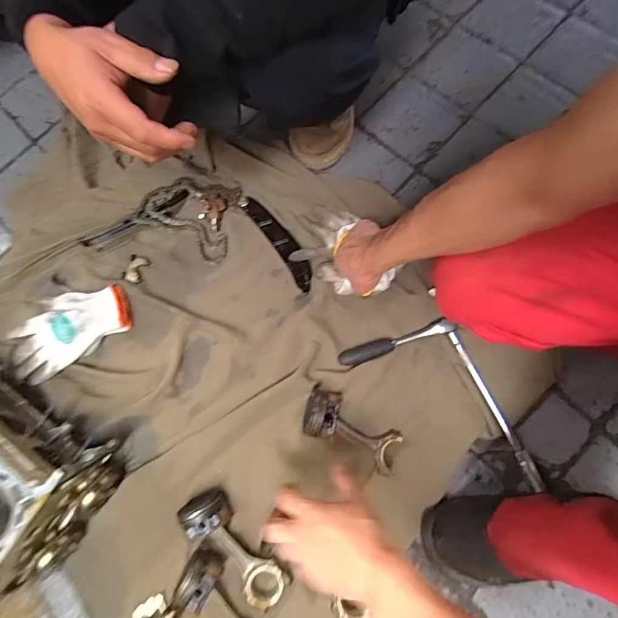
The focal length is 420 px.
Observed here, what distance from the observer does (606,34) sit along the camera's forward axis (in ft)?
2.442

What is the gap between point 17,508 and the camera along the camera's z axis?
0.503 m

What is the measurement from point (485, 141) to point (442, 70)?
0.534 ft

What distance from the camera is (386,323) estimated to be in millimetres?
708

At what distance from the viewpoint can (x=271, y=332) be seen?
702 mm

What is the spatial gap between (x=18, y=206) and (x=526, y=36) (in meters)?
0.987

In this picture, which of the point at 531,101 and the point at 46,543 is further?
the point at 531,101

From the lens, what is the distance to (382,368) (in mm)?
685

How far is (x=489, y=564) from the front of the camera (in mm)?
600

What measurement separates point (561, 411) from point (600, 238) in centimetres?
33.2

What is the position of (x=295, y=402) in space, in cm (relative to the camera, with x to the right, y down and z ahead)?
(-2.4, 14.2, 67.4)

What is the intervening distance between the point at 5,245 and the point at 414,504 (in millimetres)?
818

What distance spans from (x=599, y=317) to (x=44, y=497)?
650 millimetres

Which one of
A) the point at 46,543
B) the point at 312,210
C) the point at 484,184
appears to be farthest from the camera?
the point at 312,210

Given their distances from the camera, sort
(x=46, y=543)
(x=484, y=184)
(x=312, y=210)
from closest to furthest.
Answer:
(x=484, y=184) → (x=46, y=543) → (x=312, y=210)

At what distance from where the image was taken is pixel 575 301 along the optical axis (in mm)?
460

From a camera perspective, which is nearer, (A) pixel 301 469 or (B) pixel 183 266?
(A) pixel 301 469

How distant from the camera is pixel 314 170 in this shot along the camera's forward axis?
746 mm

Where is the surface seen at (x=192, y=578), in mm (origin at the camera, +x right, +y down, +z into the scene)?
(-158, 354, 583)

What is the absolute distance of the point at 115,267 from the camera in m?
0.732

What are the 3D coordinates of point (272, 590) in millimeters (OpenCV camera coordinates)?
(-55, 387, 623)

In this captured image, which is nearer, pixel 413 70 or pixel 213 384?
pixel 213 384

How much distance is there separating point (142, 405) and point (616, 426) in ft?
2.291
